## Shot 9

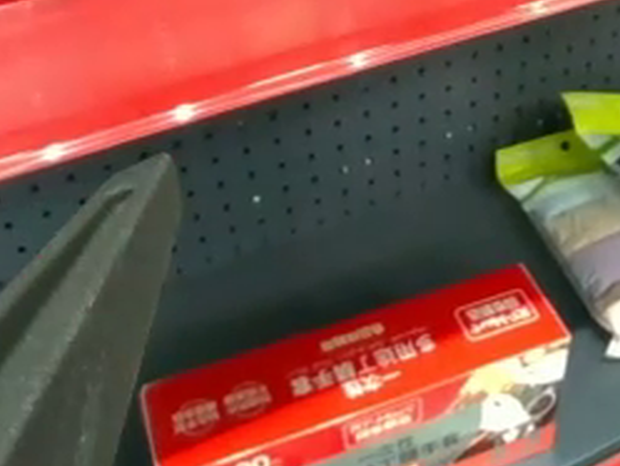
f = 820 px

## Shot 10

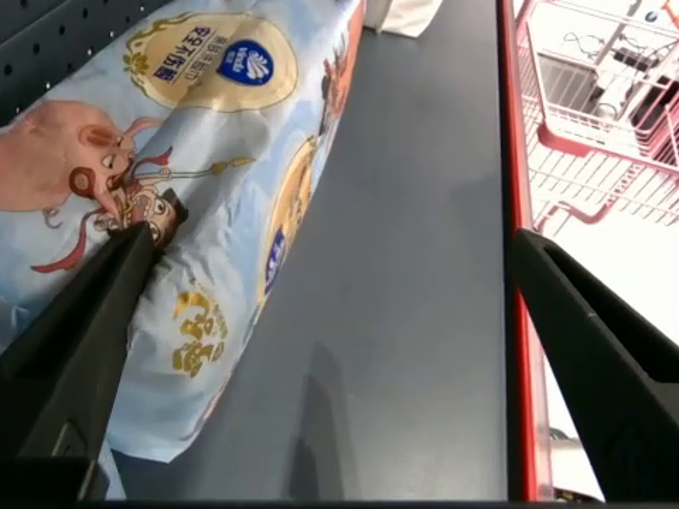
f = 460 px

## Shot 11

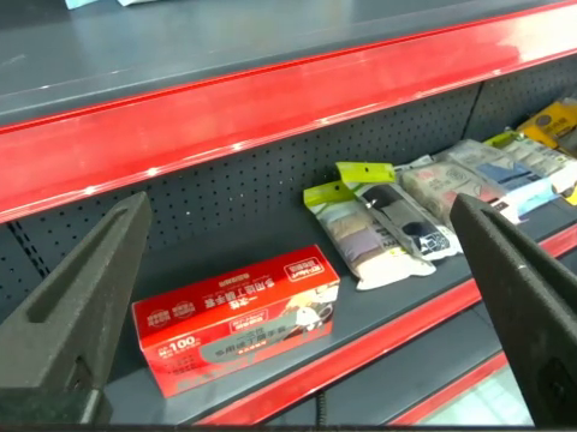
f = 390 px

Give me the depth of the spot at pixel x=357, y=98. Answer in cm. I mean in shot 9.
66

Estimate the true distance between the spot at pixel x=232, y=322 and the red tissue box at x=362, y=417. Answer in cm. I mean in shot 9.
24

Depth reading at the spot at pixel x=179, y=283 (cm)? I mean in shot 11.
63

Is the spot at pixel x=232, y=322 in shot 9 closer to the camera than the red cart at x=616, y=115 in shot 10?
yes

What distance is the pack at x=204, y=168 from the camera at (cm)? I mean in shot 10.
12

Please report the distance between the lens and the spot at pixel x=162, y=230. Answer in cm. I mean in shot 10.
11

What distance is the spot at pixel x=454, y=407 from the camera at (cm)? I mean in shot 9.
47

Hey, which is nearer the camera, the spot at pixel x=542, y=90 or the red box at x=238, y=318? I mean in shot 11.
red box at x=238, y=318

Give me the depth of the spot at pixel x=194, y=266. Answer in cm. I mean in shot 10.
11

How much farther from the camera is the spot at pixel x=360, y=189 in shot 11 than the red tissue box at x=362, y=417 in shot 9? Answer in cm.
24

